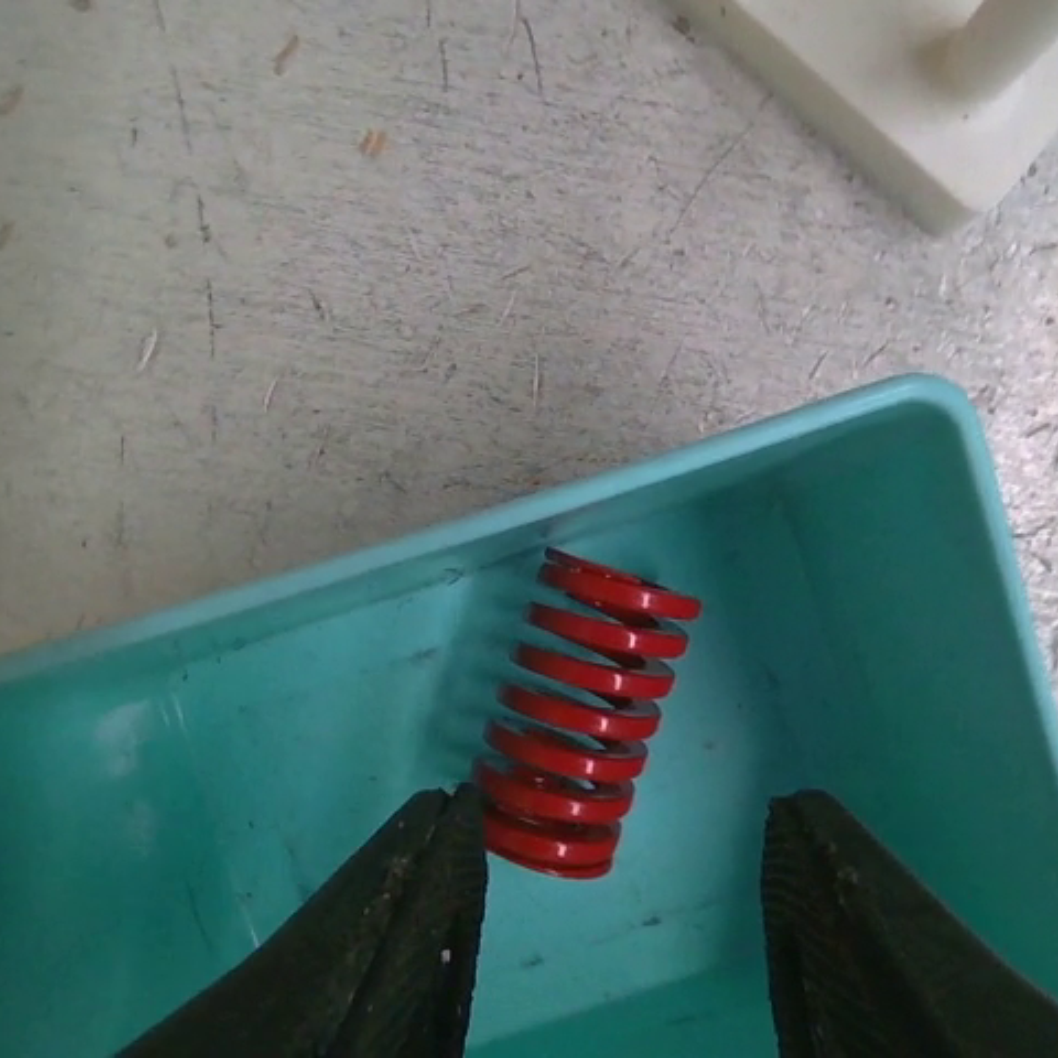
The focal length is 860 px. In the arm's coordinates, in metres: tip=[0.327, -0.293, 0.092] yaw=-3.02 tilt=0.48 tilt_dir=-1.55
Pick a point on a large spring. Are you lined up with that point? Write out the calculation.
Large spring: pixel (587, 715)
Where the gripper would land: (623, 750)
Error right in the picture: about -0.006 m
Error up in the picture: about 0.007 m
Picture right, in the arm's axes = (cos(yaw), sin(yaw)) = (cos(-3.02), sin(-3.02)) = (-0.993, -0.121)
Picture up, in the arm's axes = (-sin(yaw), cos(yaw)) = (0.121, -0.993)
Move = error right * picture right + error up * picture up = -0.006 * (-0.993, -0.121) + 0.007 * (0.121, -0.993) = (0.007, -0.006) m
Goal = tip + move = (0.327, -0.293) + (0.007, -0.006) = (0.334, -0.299) m
Length of the move = sqrt(0.007^2 + (-0.006)^2) = 0.009 m
Lined up (within 0.02 m)? 0.009 < 0.02, so yes
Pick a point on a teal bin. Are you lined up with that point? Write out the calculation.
Teal bin: pixel (946, 640)
Where the gripper would land: (623, 750)
Error right in the picture: about 0.046 m
Error up in the picture: about 0.020 m
Picture right, in the arm's axes = (cos(yaw), sin(yaw)) = (cos(-3.02), sin(-3.02)) = (-0.993, -0.121)
Picture up, in the arm's axes = (-sin(yaw), cos(yaw)) = (0.121, -0.993)
Move = error right * picture right + error up * picture up = 0.046 * (-0.993, -0.121) + 0.020 * (0.121, -0.993) = (-0.043, -0.025) m
Goal = tip + move = (0.327, -0.293) + (-0.043, -0.025) = (0.284, -0.318) m
Length of the move = sqrt((-0.043)^2 + (-0.025)^2) = 0.050 m
Lined up (within 0.02 m)? 0.050 >= 0.02, so no
